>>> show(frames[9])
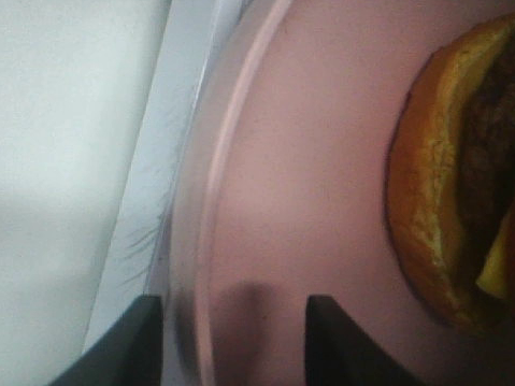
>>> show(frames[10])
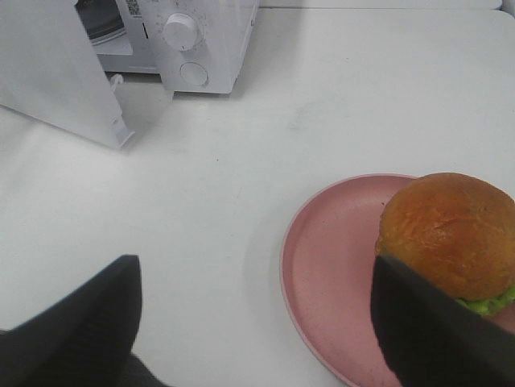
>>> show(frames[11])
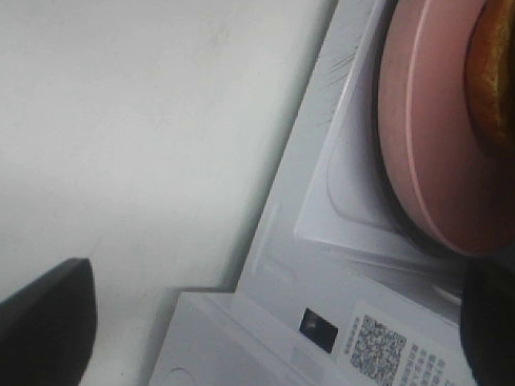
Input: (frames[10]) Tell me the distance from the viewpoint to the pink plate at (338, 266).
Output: approximately 14.7 in
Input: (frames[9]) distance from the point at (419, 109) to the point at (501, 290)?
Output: approximately 2.3 in
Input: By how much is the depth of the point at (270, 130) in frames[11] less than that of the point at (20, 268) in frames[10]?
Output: 4.0 in
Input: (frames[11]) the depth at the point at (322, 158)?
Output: approximately 10.0 in
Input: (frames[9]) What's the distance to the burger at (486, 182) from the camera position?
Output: approximately 6.2 in
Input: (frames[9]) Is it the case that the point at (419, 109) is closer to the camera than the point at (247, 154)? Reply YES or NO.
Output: NO
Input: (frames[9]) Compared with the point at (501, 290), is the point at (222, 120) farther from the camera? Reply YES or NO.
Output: NO
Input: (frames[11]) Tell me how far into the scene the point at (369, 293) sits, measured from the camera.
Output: approximately 7.8 in
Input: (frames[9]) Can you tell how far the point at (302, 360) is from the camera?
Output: approximately 6.7 in
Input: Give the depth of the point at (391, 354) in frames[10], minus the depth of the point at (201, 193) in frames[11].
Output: -7.0 in
